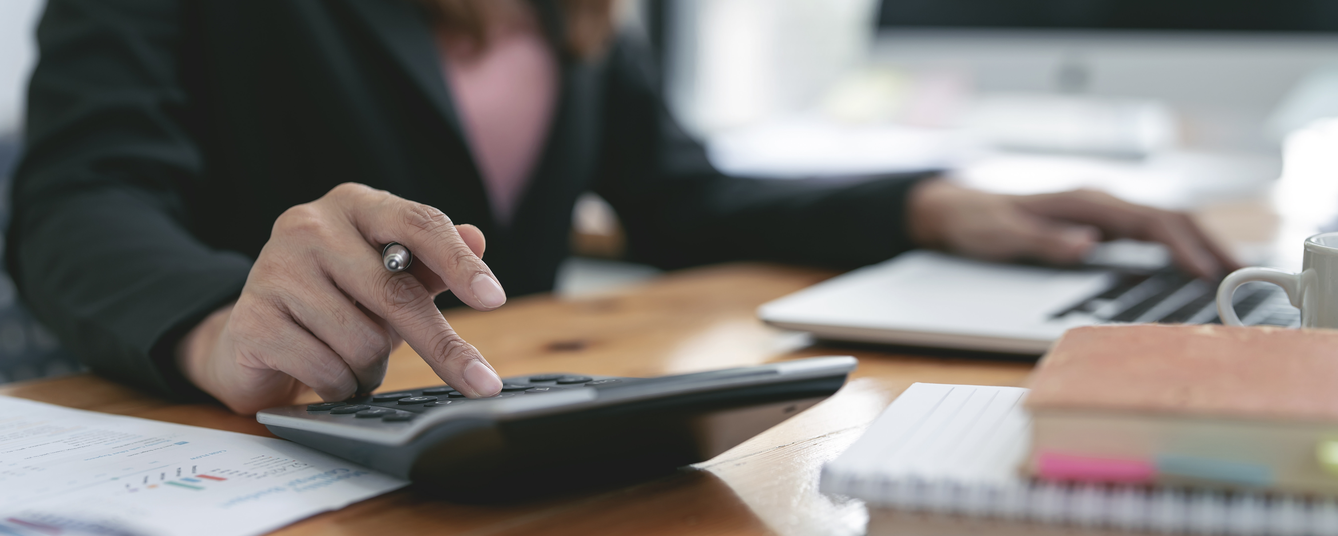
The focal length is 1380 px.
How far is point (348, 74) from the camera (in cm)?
97.5
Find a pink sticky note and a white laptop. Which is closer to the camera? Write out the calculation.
Pink sticky note: at (1093, 469), depth ≈ 42.6 cm
White laptop: at (1002, 303), depth ≈ 80.6 cm
Comparison: 42.6 < 80.6
Closer: pink sticky note
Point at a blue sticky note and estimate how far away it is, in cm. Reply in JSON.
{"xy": [1215, 469], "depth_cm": 42.1}
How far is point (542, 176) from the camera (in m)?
1.11
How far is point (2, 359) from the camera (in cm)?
106.8
